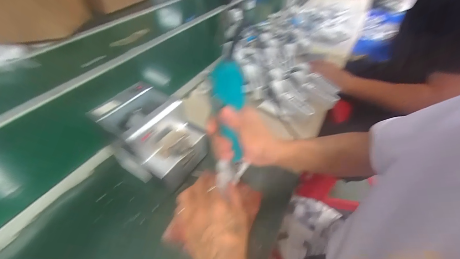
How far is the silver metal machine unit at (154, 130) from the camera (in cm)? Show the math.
Edges: (118, 93), (184, 182)
True size ≈ 23.5 cm
Apparent size = √((184 - 118)² + (182 - 93)²) = 111 px
Focal length ≈ 200 px
Distance from the camera = focal length · true size / apparent size = 200 · 23.5 / 111 = 42.3 cm
